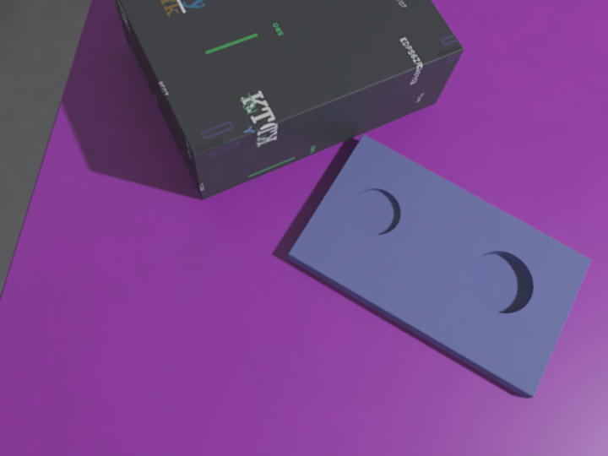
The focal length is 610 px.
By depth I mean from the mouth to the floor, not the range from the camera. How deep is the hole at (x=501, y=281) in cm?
0.8
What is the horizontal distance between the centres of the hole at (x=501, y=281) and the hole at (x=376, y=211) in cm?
10.0
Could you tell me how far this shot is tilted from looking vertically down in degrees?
21
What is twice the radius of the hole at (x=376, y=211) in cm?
3.6
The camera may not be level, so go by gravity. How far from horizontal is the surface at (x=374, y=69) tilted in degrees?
0
